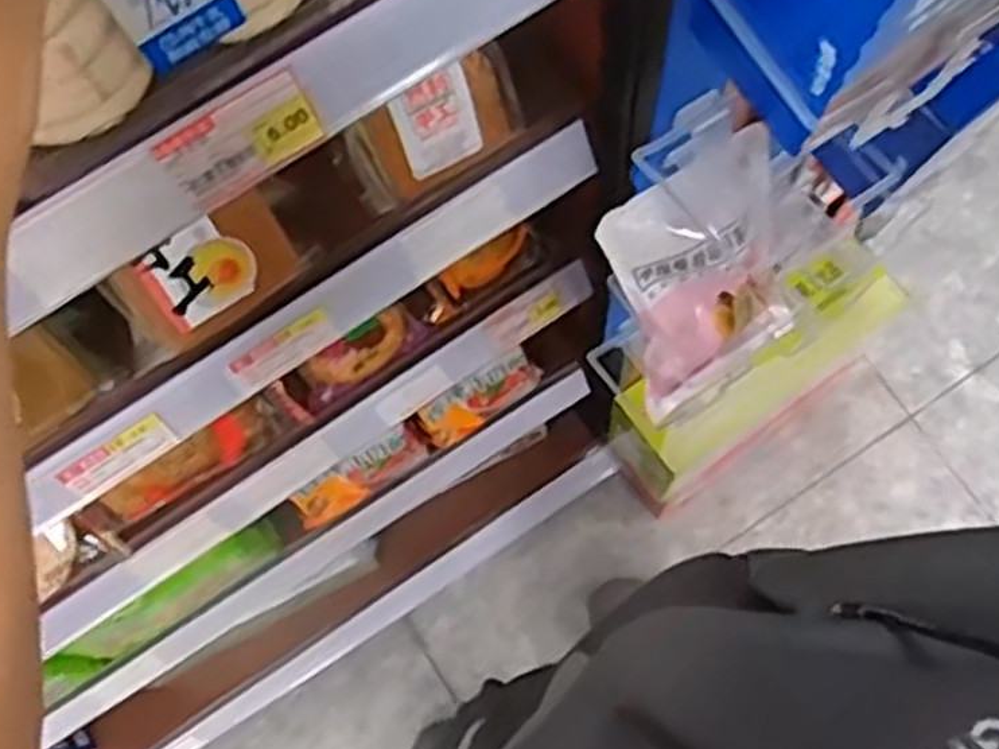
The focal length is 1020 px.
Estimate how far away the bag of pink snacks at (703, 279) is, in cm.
66.0
